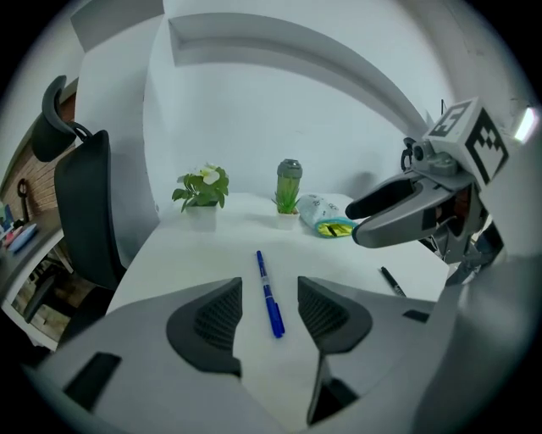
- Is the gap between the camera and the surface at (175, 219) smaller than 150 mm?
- No.
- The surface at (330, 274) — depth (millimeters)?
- ~198 mm.
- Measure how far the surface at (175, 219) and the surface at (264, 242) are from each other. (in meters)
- ~0.250 m.
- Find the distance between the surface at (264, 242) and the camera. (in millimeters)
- ~264 mm.
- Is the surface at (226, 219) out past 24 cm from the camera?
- Yes.
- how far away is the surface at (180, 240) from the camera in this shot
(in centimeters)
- ~23.5 cm.
